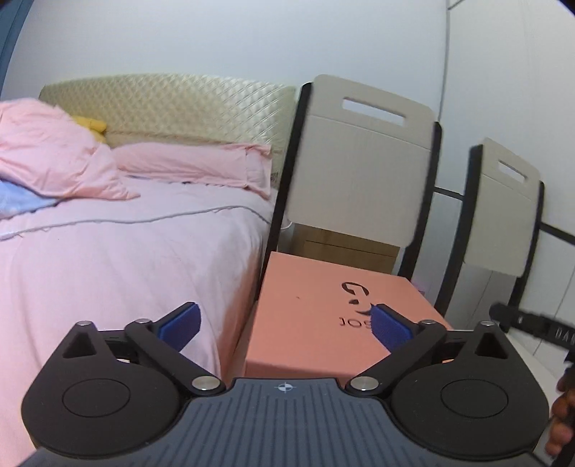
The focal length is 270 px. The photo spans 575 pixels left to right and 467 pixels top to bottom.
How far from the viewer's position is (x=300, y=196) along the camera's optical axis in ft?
1.821

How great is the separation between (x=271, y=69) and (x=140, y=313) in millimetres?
1387

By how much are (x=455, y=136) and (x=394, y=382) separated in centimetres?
146.6

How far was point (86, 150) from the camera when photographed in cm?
57.2

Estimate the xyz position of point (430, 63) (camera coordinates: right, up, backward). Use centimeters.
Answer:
(86.1, 105.4, -117.2)

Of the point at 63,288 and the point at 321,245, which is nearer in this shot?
the point at 63,288

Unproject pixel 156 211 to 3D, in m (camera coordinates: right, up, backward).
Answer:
(-0.239, 0.054, -0.457)

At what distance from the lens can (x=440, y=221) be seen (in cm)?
122.4

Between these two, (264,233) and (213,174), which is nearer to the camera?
(264,233)

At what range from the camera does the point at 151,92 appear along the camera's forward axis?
1.120m

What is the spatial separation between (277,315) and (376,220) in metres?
0.347

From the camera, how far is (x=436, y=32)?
3.615ft

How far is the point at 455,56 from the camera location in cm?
106.1

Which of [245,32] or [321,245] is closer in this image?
[321,245]

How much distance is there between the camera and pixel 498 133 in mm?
784

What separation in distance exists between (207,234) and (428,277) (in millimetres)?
1197

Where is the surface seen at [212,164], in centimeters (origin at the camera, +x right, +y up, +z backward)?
(-25.6, 26.7, -89.9)

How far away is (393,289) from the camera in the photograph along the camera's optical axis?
47.0 centimetres

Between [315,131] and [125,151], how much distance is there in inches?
30.00

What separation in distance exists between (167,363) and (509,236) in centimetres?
81.9

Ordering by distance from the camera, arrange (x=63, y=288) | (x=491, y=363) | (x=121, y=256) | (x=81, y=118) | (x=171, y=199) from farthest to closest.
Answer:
1. (x=81, y=118)
2. (x=171, y=199)
3. (x=121, y=256)
4. (x=63, y=288)
5. (x=491, y=363)

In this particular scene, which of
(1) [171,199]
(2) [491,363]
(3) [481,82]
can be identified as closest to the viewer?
(2) [491,363]

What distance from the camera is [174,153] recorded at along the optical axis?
0.894 meters
